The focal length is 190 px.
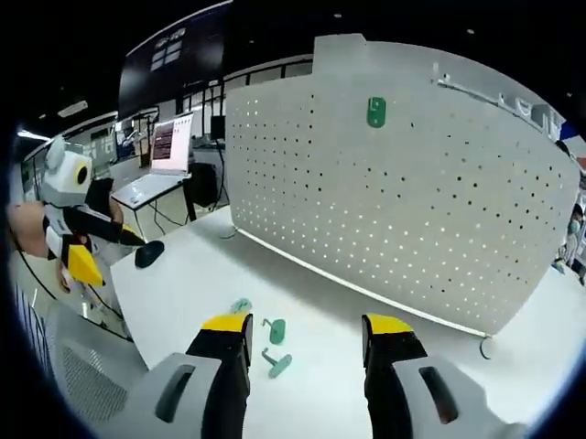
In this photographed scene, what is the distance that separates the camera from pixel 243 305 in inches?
12.00

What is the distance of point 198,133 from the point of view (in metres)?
4.372

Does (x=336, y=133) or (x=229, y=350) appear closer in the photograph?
(x=229, y=350)

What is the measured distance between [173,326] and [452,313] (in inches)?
19.63

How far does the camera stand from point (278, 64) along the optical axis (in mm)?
2896

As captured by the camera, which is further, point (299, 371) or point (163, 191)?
point (163, 191)

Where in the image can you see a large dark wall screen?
[179,59]

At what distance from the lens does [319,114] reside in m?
0.265

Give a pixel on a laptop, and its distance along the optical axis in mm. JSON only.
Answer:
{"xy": [163, 160], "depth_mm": 622}

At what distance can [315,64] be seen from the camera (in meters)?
2.092

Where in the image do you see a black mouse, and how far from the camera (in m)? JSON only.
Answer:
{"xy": [148, 253], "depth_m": 0.366}

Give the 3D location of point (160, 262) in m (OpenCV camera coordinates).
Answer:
(-0.356, 0.092, 0.375)

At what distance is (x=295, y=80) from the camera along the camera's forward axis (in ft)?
0.843

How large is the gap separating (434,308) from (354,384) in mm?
197

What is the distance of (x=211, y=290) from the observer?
33.2cm

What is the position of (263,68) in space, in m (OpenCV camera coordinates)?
(-0.895, -3.377, 3.079)

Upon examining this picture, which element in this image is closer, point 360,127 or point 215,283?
point 360,127

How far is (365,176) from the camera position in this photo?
0.267 metres

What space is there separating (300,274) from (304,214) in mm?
128

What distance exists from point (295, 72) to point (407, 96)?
3.894 meters
